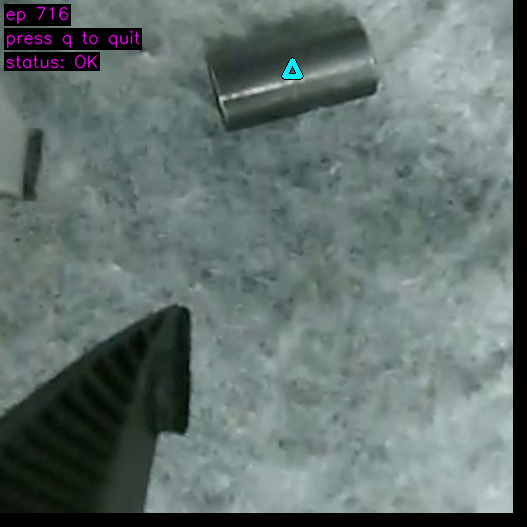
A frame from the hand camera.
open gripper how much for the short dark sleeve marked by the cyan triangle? I'd estimate 3.4 cm.
